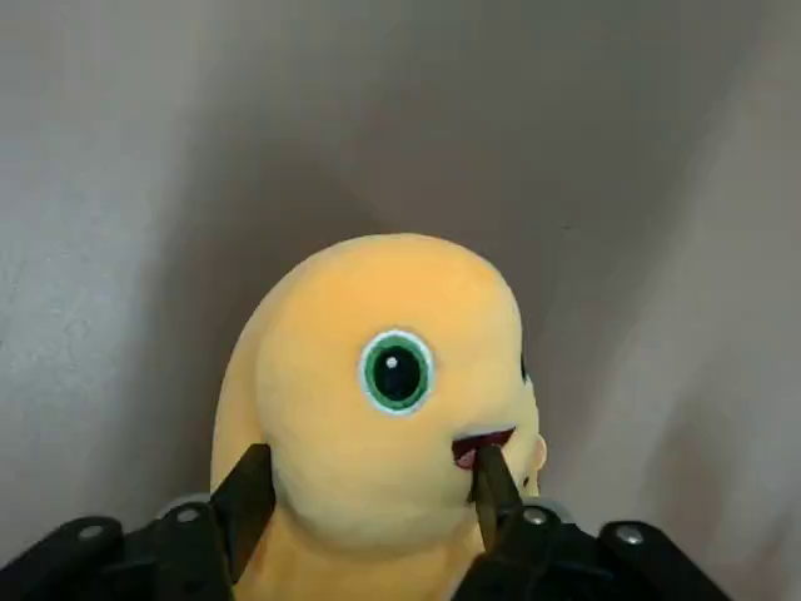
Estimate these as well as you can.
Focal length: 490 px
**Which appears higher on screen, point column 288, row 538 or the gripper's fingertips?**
The gripper's fingertips are higher in the image.

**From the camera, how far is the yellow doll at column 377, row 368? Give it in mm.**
Approx. 136 millimeters.

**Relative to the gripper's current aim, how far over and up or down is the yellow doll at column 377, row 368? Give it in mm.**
Right 1 millimeter / up 36 millimeters.

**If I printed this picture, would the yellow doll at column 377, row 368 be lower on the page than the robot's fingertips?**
No.

